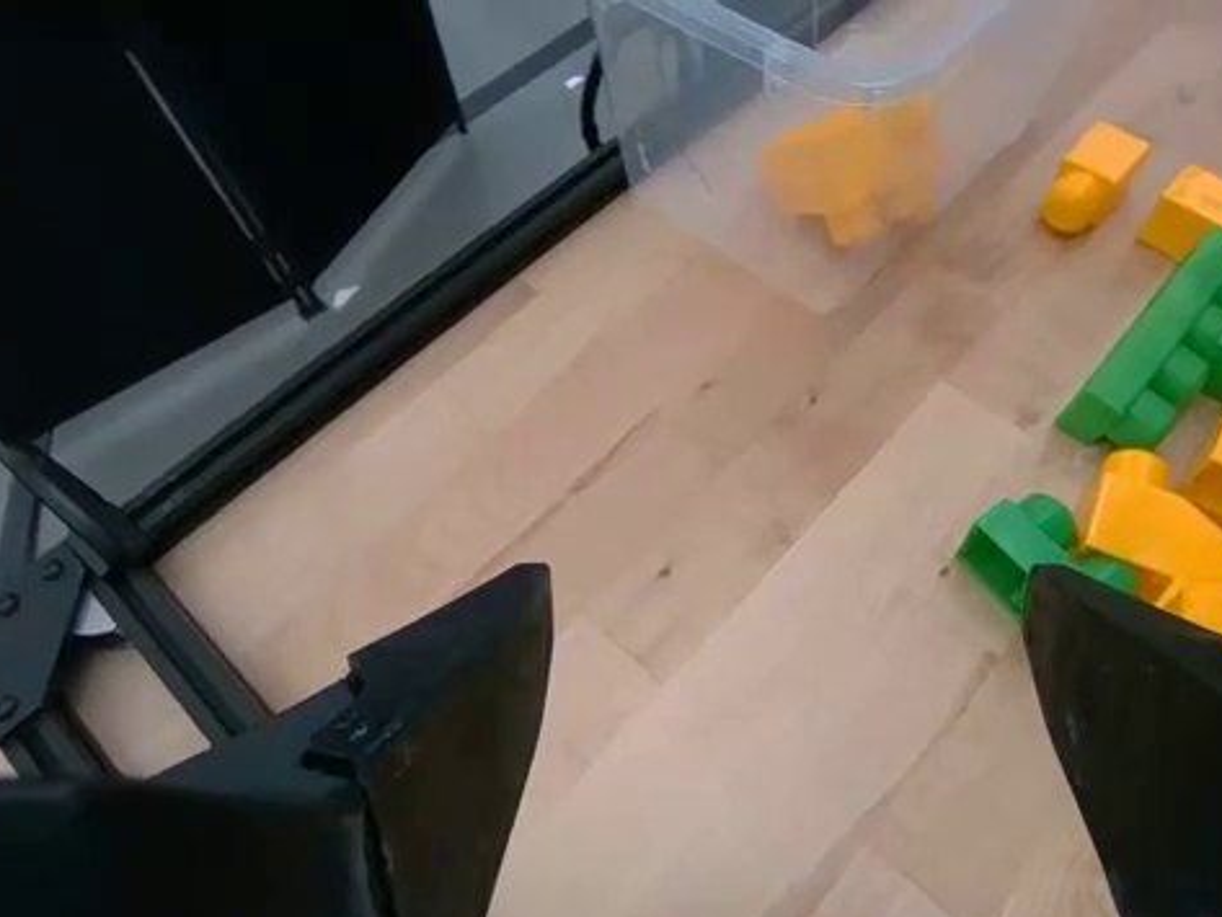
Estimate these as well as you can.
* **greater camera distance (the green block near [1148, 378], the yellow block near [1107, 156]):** yellow block
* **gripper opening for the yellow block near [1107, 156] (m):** 0.03
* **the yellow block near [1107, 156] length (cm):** 6
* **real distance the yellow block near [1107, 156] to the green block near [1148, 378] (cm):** 14
